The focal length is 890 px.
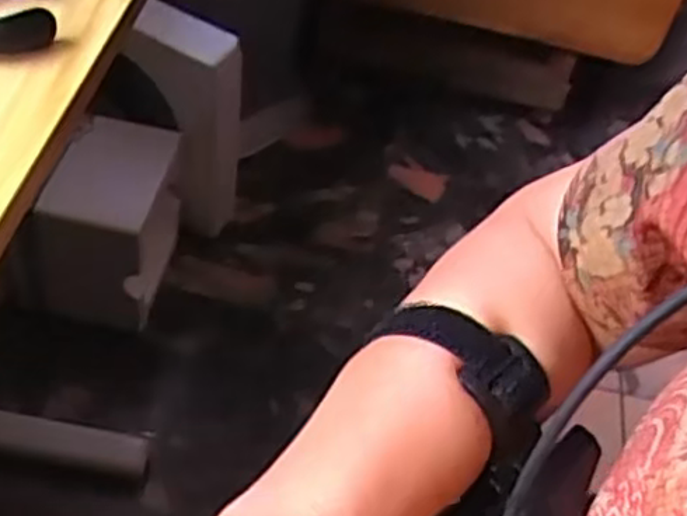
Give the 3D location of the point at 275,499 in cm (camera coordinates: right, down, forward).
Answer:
(-2.4, 8.5, 30.5)

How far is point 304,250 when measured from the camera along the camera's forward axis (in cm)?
148.4

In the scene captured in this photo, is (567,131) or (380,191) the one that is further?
(567,131)

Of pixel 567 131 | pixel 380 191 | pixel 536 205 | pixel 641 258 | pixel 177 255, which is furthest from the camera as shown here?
pixel 567 131

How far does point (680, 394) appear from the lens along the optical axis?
0.31 m

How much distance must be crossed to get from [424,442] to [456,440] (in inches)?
0.61

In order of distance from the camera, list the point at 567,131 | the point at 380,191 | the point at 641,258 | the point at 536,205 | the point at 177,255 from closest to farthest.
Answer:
the point at 641,258, the point at 536,205, the point at 177,255, the point at 380,191, the point at 567,131

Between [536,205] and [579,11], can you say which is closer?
[536,205]

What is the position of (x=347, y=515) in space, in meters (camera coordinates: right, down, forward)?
(0.001, 0.087, 0.298)

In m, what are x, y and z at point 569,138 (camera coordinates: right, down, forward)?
(0.448, -0.237, 1.864)

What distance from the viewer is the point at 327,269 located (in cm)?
145.7

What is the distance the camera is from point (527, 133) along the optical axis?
6.006 feet

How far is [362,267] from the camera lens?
4.831 ft

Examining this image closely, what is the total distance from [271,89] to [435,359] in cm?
135.8

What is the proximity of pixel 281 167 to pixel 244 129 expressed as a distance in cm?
10.9

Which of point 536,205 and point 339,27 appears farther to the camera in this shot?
point 339,27

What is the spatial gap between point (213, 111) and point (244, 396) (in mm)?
589

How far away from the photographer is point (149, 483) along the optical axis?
1121 mm

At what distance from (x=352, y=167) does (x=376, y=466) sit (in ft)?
4.61

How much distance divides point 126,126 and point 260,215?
1.065 feet

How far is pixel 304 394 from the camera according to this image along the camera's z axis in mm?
1272

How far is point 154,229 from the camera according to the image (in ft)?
4.72

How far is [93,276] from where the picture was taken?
4.034 ft
